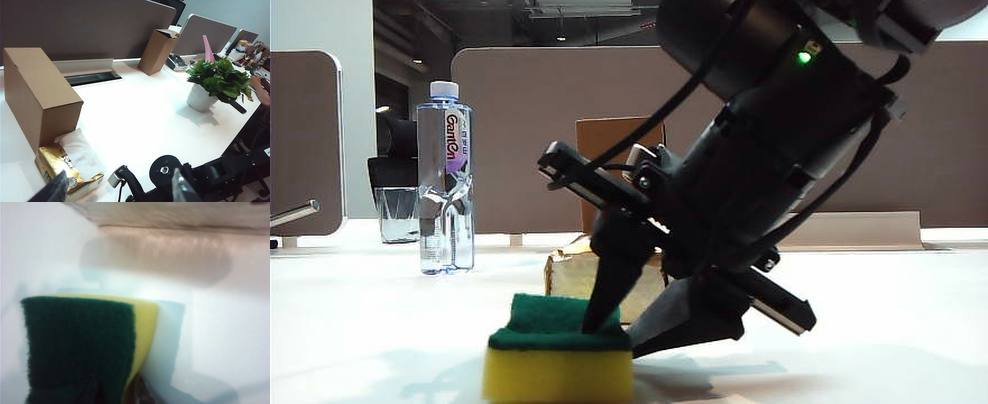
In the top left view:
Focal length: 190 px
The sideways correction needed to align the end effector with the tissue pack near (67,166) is 15.0 centimeters left.
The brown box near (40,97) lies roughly 36.6 centimeters from the fingertips.
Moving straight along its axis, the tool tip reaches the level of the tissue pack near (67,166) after 23.6 centimeters.
